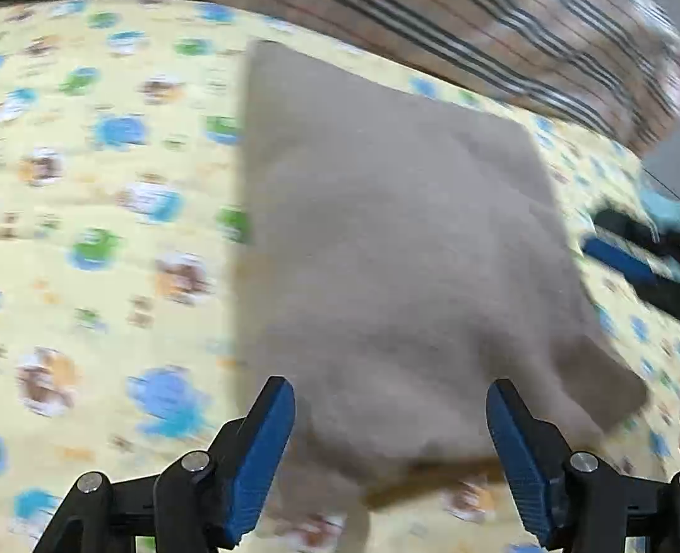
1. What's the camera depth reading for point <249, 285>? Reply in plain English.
It's about 20.5 cm away.
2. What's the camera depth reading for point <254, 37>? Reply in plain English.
It's about 27.7 cm away.
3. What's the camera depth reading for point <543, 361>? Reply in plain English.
It's about 23.4 cm away.
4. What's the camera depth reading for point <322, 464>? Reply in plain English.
It's about 17.3 cm away.
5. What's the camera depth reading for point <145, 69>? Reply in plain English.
It's about 23.4 cm away.
